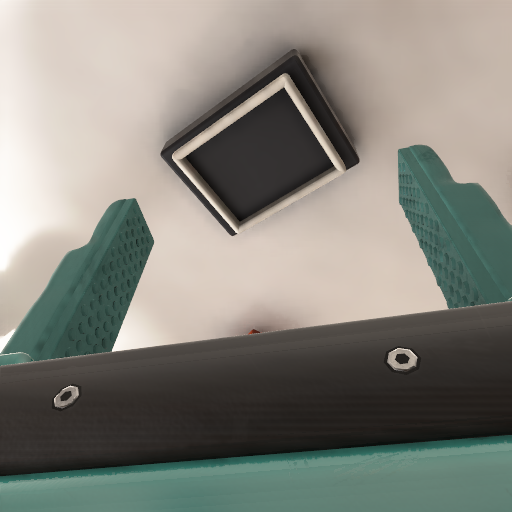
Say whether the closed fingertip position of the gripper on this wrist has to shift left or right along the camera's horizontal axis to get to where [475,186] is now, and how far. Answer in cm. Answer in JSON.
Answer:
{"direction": "right", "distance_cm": 5.3}

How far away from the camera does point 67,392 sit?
0.218 feet

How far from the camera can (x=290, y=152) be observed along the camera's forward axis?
0.21 metres

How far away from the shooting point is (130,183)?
237 millimetres

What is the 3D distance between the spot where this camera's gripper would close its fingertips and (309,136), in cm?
6.6

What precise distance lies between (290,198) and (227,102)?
5.5 centimetres

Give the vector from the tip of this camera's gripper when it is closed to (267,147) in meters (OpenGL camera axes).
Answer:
(0.002, 0.032, -0.054)

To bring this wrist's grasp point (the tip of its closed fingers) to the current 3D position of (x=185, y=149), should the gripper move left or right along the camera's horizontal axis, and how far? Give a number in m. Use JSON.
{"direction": "left", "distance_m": 0.037}

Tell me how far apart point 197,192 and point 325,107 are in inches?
2.99

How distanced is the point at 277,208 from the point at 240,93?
0.06 metres

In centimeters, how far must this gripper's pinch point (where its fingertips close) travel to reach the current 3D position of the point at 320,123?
6.7

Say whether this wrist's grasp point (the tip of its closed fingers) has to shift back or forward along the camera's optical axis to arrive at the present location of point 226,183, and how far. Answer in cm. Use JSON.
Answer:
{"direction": "forward", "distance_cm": 6.6}

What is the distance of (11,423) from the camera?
0.06 m

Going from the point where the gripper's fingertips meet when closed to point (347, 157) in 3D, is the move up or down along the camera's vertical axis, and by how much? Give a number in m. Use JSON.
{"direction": "up", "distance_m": 0.027}

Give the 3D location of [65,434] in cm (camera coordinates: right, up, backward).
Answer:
(-2.7, -2.5, -6.1)

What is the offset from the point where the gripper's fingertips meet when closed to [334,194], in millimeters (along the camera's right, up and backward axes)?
(40, 14, -86)

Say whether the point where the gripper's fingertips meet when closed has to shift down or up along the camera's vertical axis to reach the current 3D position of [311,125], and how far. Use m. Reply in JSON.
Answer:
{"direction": "up", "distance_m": 0.038}

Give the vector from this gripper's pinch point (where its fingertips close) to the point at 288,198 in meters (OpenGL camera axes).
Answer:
(0.013, 0.009, -0.064)

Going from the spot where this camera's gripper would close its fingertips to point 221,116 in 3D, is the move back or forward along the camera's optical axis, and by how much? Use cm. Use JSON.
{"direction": "forward", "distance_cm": 4.6}

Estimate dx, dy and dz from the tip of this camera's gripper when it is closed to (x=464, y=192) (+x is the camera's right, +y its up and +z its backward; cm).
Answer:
(5.0, -0.4, 4.3)
